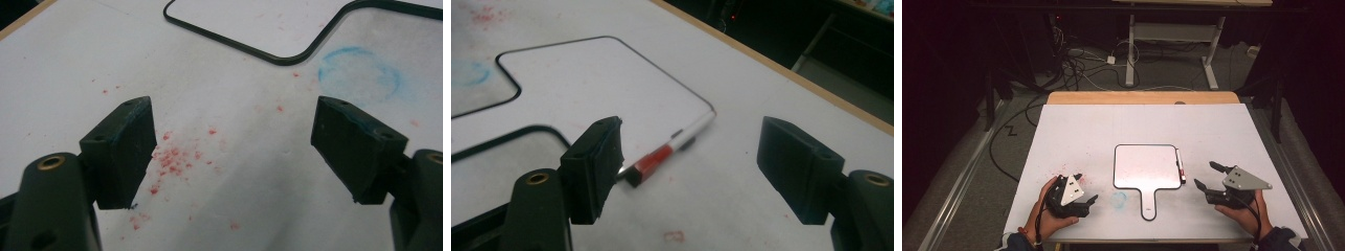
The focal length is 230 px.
Query: How far away from the viewer does pixel [552, 211] sit? In inches, please.
Result: 2.1 inches
Query: How far away from the viewer does pixel [746, 133] sit? In inches, please.
Result: 10.1 inches
Query: How far away from the viewer does pixel [557, 66] sit? In inches, please.
Result: 10.1 inches
Query: How far away from the viewer does pixel [821, 66] sit? In inches, please.
Result: 56.6 inches
Query: How far away from the viewer does pixel [706, 112] sit? In inches, please.
Result: 10.4 inches
Query: How far away from the viewer does pixel [846, 112] sit? In inches, please.
Result: 14.1 inches
Query: Give me the depth of pixel [478, 47]. In inches, please.
Result: 9.9 inches
Query: Using depth, how far is pixel [552, 211] from pixel [821, 66]? In inches, please.
Result: 68.6 inches
